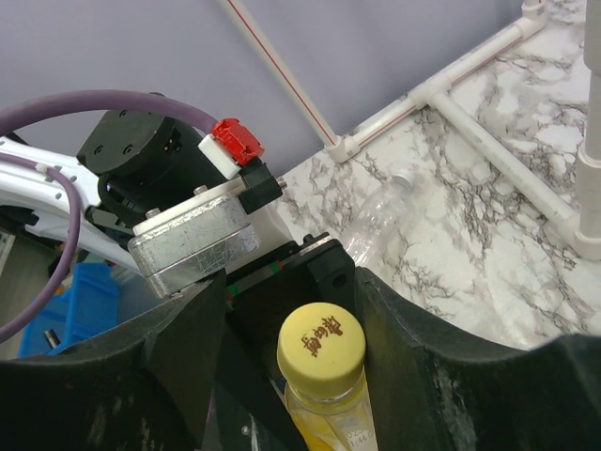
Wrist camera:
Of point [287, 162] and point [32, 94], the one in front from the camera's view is point [32, 94].
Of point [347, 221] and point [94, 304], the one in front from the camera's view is point [347, 221].
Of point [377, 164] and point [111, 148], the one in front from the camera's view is point [111, 148].
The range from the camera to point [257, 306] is 191 millimeters.
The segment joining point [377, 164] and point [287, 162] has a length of 223 millimeters.
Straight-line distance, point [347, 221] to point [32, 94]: 530 millimeters.
